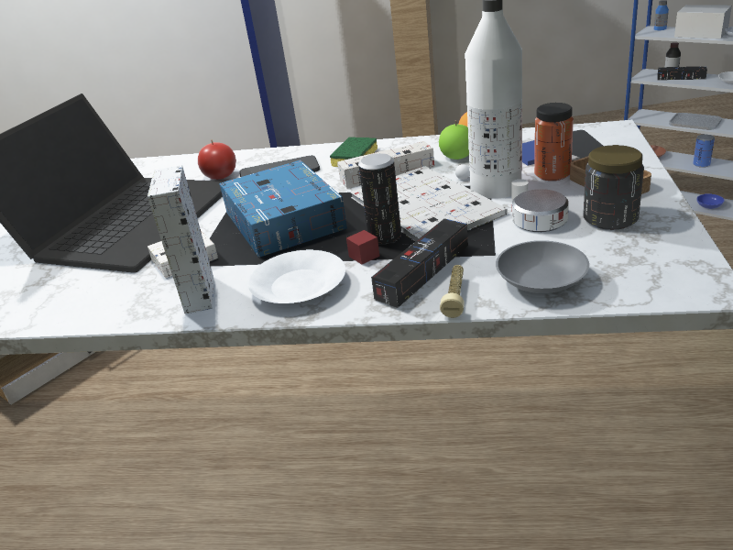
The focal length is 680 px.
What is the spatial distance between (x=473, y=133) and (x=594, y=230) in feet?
0.822

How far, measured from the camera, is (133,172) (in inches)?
54.06

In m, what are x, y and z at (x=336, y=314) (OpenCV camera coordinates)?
(-0.040, 0.054, 0.920)

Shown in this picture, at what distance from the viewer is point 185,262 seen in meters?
0.924

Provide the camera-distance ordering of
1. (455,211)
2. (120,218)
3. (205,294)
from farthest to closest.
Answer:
(120,218)
(455,211)
(205,294)

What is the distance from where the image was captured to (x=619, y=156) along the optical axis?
0.987 m

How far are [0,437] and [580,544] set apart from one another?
1.786 m

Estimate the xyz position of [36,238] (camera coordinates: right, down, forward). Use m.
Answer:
(-0.561, -0.061, 1.161)

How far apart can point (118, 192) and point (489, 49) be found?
753 millimetres

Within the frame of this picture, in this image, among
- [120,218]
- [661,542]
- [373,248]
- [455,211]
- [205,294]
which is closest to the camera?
[205,294]

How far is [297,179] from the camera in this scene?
117.2 centimetres

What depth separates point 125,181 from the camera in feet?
4.430

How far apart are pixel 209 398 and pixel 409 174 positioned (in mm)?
1298

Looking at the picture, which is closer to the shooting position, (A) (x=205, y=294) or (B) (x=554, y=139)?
(A) (x=205, y=294)

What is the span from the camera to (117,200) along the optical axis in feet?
4.281

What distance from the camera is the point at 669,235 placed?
99.1 cm

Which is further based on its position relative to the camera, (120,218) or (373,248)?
(120,218)

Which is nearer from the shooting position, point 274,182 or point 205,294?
point 205,294

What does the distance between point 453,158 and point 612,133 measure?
0.320m

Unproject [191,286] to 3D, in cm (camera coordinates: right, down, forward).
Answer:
(-24.1, 1.6, 94.4)

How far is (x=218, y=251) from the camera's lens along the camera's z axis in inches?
43.71

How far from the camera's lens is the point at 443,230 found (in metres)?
1.001

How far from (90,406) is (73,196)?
124.8cm
